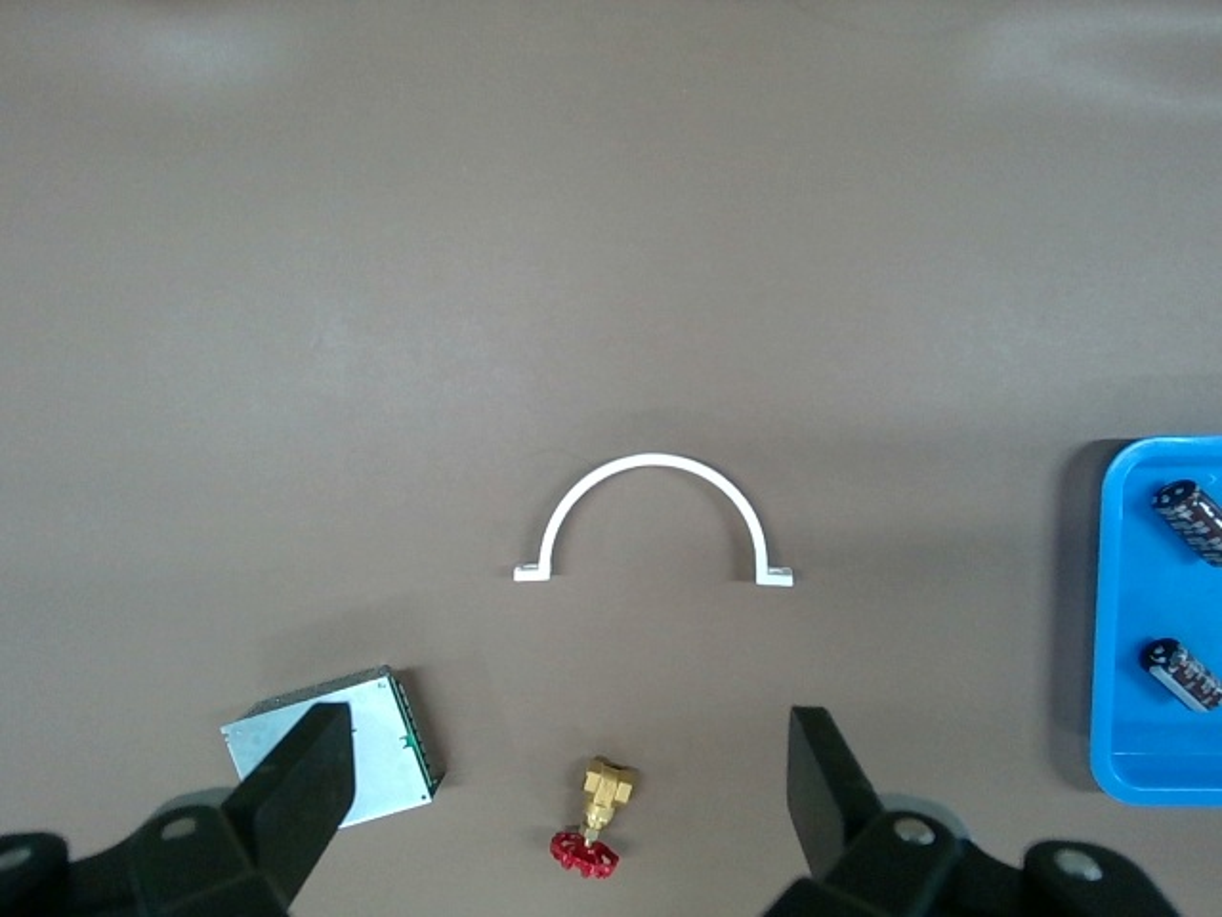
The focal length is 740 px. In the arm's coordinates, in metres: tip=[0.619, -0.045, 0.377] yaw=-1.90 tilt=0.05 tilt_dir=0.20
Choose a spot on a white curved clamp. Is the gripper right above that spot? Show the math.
White curved clamp: pixel (652, 459)
Where the gripper would land: (616, 526)
Error right in the image ≈ 0.026 m
Error up in the image ≈ 0.050 m
Image right, in the arm's axes = (cos(yaw), sin(yaw)) = (cos(-1.90), sin(-1.90)) = (-0.323, -0.946)
Image up, in the arm's axes = (-sin(yaw), cos(yaw)) = (0.946, -0.323)
Move = error right × image right + error up × image up = 0.026 × (-0.323, -0.946) + 0.050 × (0.946, -0.323) = (0.039, -0.041) m
Target = tip + move = (0.619, -0.045) + (0.039, -0.041) = (0.658, -0.086) m
Length of the move = √(0.039² + (-0.041)²) = 0.057 m
Lined up (within 0.02 m)? 0.057 ≥ 0.02, so no
